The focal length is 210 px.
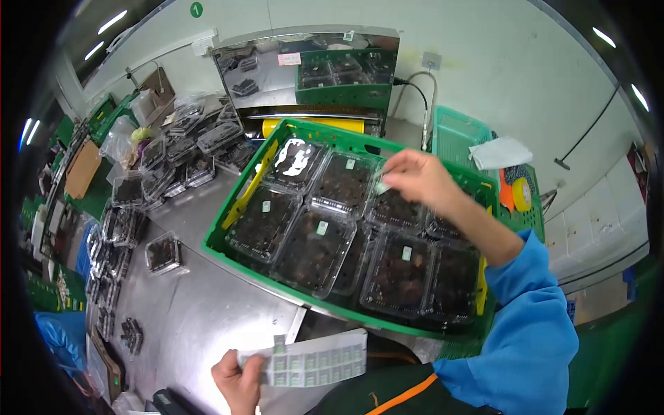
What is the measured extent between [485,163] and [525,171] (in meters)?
0.355

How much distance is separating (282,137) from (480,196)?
578 mm

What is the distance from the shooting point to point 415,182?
273 millimetres

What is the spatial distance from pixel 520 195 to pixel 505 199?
8.5 centimetres

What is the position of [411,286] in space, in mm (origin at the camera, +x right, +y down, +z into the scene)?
(140, 160, 382)

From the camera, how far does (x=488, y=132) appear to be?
698 mm

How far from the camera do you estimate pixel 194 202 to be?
26.70 inches

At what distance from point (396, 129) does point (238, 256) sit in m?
0.842

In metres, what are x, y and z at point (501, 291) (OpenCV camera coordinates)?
(0.244, 0.130, 0.232)

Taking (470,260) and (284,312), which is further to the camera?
(284,312)

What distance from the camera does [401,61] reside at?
2.085 ft

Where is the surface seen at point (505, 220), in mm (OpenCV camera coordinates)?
(623, 57, 624)

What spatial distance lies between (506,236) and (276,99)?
1072mm

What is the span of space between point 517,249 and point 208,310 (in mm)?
749

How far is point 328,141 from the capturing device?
0.562 metres

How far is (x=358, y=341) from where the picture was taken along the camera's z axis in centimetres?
27.1

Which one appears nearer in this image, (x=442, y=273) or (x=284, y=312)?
(x=442, y=273)

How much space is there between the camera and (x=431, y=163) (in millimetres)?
268

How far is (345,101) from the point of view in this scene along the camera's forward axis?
0.675 meters

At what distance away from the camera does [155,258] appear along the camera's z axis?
516mm
